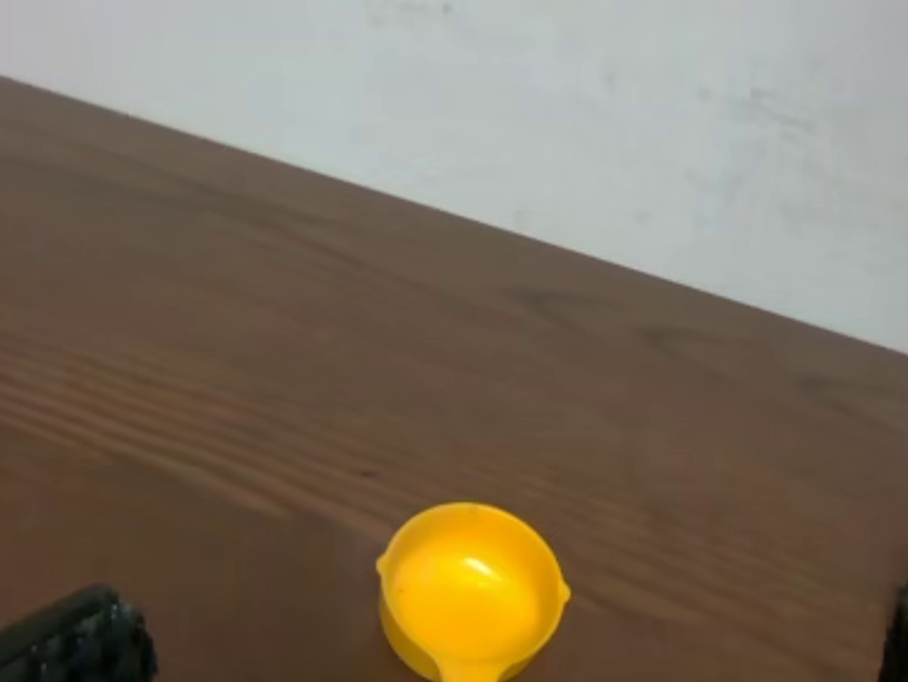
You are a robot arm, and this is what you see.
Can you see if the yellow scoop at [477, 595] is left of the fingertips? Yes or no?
yes
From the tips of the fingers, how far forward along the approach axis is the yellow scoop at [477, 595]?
Roughly 6.4 in.
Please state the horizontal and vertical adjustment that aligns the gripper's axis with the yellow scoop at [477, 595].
Left 0.7 in; down 5.7 in.
